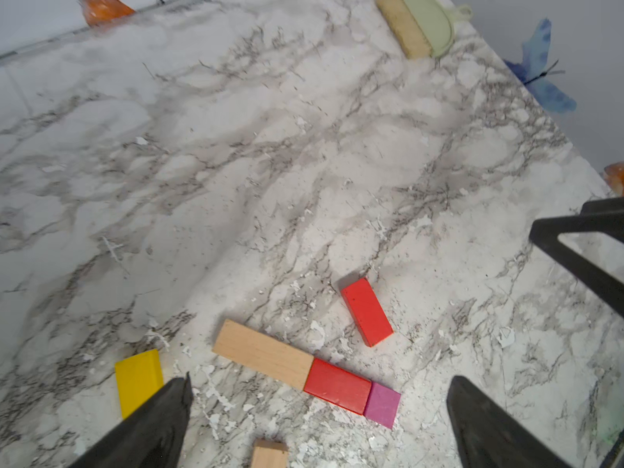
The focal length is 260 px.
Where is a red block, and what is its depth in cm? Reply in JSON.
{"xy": [332, 384], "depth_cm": 24.4}
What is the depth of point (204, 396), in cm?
23.7
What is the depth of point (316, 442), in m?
0.244
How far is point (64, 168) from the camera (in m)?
0.265
